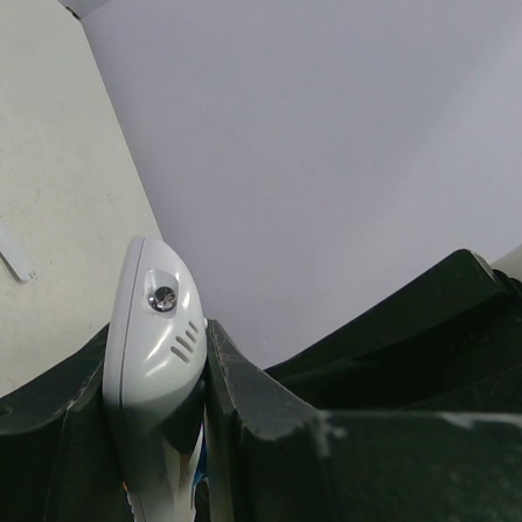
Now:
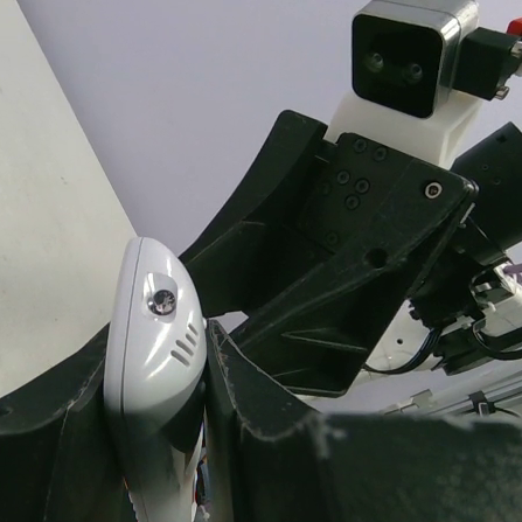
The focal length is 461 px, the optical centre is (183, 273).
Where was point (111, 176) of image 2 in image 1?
[152, 199]
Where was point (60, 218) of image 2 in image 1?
[103, 231]
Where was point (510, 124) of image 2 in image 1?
moved
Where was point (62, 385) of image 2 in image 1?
on the gripper
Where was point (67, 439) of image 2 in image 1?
on the gripper
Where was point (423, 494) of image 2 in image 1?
on the gripper
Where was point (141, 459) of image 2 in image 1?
on the gripper
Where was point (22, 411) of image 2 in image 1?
on the gripper
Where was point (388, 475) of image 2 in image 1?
on the gripper
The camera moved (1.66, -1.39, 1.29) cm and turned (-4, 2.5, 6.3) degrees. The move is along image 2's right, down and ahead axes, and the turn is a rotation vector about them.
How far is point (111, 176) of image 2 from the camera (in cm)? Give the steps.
In image 1: (152, 199)
Lens distortion: small
With the camera's turn undone = (152, 199) rotated by (4, -2.5, -6.3) degrees = (121, 170)
Shift in x = 121 - 111 = 10 px
Pixels from centre = 121 - 183 = -62 px
Depth = (focal length * move right - pixels from centre * move ahead) / shift = (461 * 1.66 - (-62) * 1.29) / 10 = (765.26 - (-79.98)) / 10 = 845.24 / 10 = 84.5 cm
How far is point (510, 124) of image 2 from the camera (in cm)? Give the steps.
In image 1: it moved, so can't triangulate
Estimated depth ~ 22.9 cm
